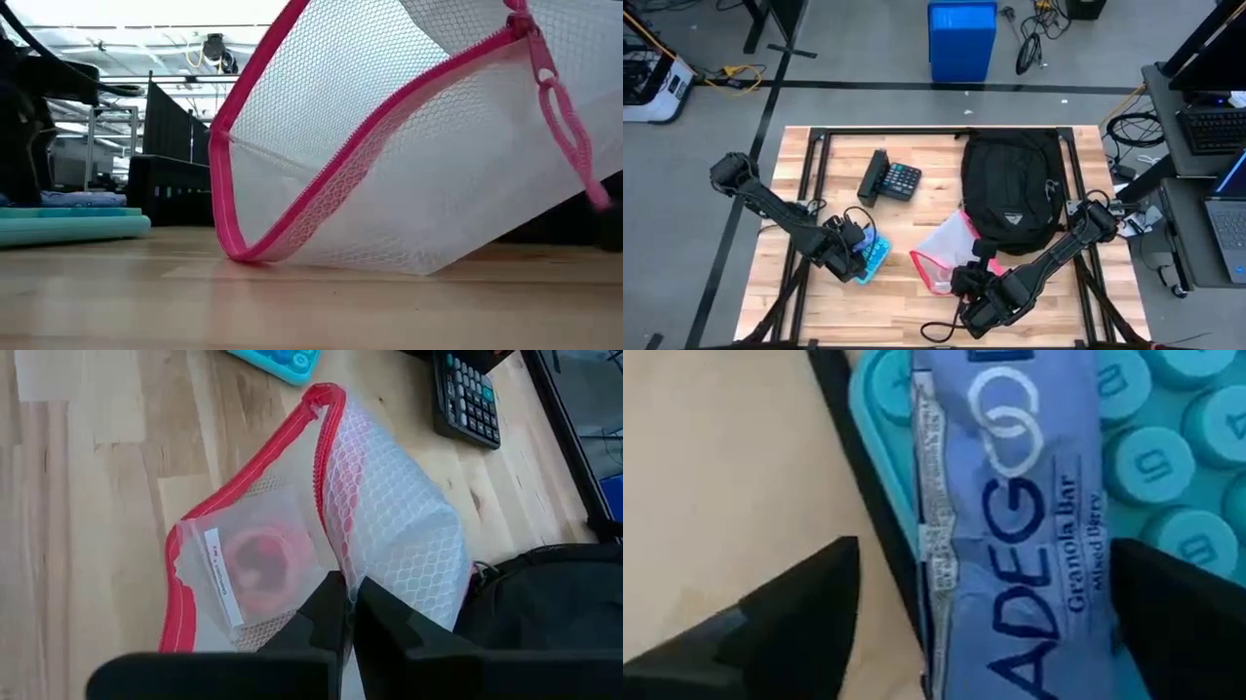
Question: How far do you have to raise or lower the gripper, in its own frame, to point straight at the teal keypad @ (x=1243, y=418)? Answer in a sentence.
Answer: From the hand camera's perspective, the teal keypad @ (x=1243, y=418) is offset from the gripper centerline by 29 mm up.

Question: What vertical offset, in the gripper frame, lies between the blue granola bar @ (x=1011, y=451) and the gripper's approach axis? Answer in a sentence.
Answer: For the arm to point straight at the blue granola bar @ (x=1011, y=451), its up/down shift in the gripper's own frame is 26 mm up.

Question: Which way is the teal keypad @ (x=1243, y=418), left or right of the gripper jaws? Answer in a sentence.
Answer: From the hand's current position, the teal keypad @ (x=1243, y=418) is to the right.

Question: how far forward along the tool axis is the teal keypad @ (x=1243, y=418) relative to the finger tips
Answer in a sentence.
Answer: The gripper's remaining advance to be level with the teal keypad @ (x=1243, y=418) is 7 mm.

